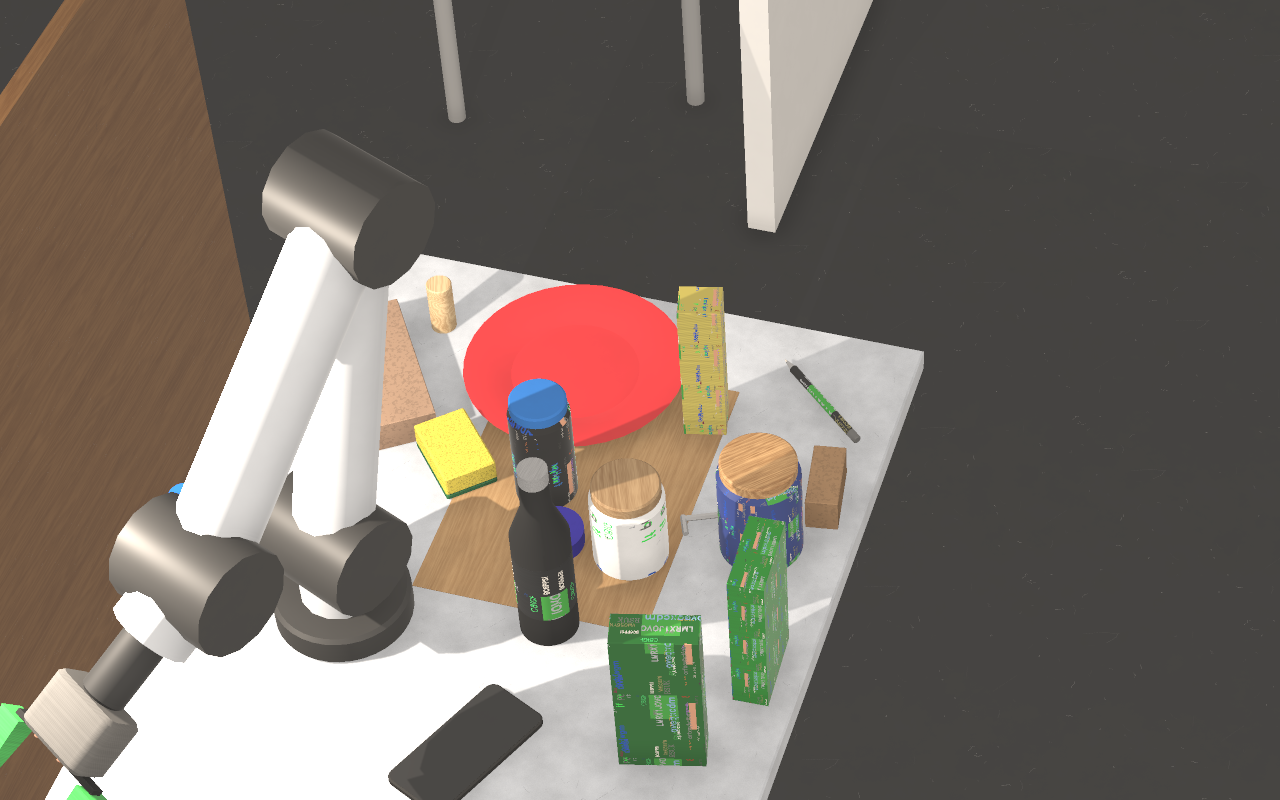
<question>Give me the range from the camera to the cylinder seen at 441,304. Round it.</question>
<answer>Roughly 3.5 metres</answer>
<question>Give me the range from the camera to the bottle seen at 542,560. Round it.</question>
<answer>Roughly 3.1 metres</answer>
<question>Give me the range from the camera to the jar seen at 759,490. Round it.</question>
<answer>Roughly 3.2 metres</answer>
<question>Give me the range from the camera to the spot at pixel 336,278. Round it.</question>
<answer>Roughly 2.9 metres</answer>
